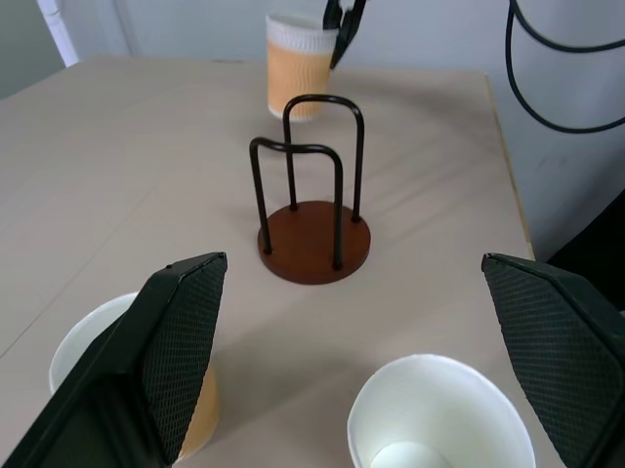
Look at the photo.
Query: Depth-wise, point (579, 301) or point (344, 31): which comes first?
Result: point (579, 301)
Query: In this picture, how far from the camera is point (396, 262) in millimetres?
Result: roughly 321 mm
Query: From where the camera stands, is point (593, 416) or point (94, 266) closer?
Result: point (593, 416)
